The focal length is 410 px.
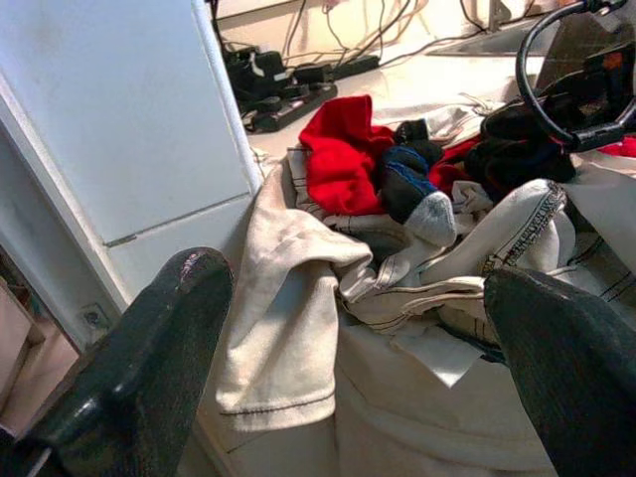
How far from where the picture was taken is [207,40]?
0.925ft

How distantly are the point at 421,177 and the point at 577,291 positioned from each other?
0.229 m

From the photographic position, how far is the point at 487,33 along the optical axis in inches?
40.05

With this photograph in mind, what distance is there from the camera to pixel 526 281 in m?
0.087

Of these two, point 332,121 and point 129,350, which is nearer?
point 129,350

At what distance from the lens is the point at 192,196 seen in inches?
12.56

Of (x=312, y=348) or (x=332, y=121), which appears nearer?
(x=312, y=348)

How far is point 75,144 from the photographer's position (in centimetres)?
27.3

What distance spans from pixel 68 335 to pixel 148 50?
225 mm

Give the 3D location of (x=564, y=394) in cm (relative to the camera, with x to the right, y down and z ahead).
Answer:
(4.4, 2.7, 7.1)

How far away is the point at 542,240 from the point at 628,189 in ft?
0.221

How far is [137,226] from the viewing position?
1.022ft

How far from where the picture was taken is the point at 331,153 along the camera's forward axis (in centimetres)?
33.8

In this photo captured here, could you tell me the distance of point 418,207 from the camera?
0.273 m

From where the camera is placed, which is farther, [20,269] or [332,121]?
[332,121]

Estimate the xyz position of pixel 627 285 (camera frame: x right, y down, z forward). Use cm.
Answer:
(20.1, 2.8, 25.9)

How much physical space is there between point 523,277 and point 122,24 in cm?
28.7

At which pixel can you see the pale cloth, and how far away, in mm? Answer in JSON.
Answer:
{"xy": [287, 298], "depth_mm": 266}
